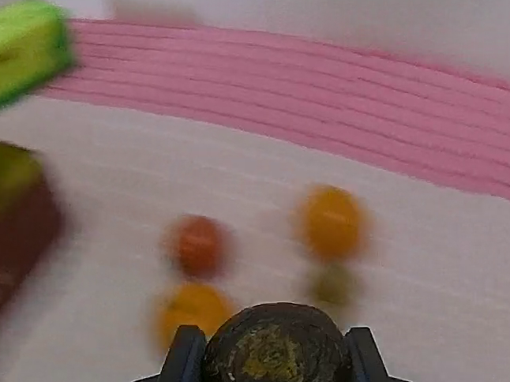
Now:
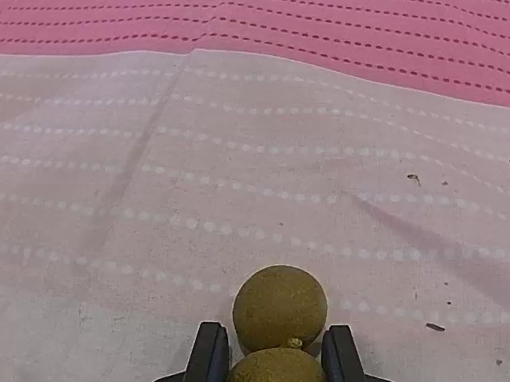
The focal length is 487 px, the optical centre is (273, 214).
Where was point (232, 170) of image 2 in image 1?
out of view
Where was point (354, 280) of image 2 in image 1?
out of view
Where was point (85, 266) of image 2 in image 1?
out of view
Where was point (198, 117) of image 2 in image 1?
out of view
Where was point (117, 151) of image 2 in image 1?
out of view
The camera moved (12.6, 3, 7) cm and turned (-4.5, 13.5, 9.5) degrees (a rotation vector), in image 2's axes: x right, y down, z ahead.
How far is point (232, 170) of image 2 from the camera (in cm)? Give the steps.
Same point in image 1: out of view, so can't triangulate
Depth: about 17.1 cm
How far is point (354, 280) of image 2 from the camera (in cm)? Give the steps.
Same point in image 1: out of view, so can't triangulate
Depth: about 14.4 cm
